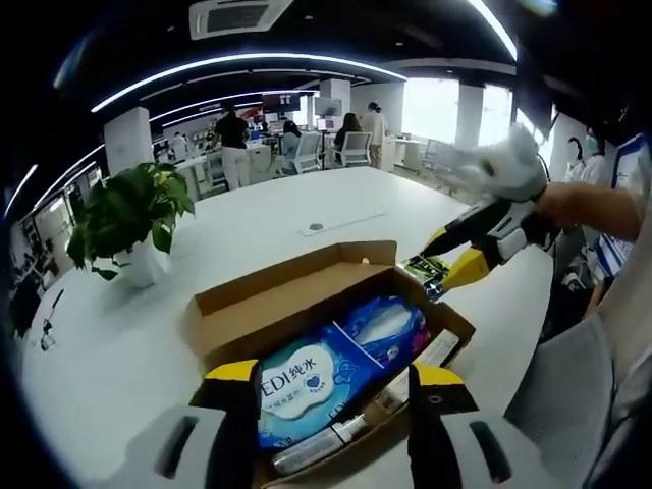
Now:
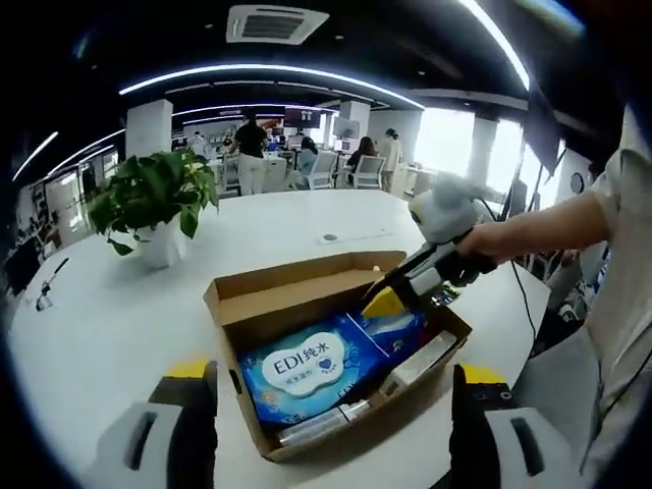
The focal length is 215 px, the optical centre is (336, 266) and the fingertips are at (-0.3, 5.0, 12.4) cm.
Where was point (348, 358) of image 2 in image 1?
[338, 373]
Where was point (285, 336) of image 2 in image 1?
[271, 353]
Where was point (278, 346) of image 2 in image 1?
[264, 365]
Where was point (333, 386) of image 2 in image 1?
[323, 406]
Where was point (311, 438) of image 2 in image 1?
[305, 461]
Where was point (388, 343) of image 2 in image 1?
[382, 352]
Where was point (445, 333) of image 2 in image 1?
[446, 334]
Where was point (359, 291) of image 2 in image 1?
[346, 293]
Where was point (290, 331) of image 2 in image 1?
[275, 347]
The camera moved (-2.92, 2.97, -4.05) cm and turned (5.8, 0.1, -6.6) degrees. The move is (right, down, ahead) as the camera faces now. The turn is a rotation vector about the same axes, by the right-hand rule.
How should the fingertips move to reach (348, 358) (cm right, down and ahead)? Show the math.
Match in image 1: (338, 373)
Lens distortion: too large to triangulate
Estimated depth ≈ 25.5 cm
Right of the camera ≈ 1.5 cm
Down from the camera ≈ 11.7 cm
Offset = (right, down, depth) − fingertips = (1.5, 11.7, 25.5) − (-0.3, 5.0, 12.4) = (1.8, 6.7, 13.1) cm
Between the fingers? no
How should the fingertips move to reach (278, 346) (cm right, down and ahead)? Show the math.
Match in image 1: (264, 365)
Lens distortion: too large to triangulate
Estimated depth ≈ 26.4 cm
Right of the camera ≈ -7.7 cm
Down from the camera ≈ 10.7 cm
Offset = (right, down, depth) − fingertips = (-7.7, 10.7, 26.4) − (-0.3, 5.0, 12.4) = (-7.4, 5.7, 14.0) cm
Between the fingers? no
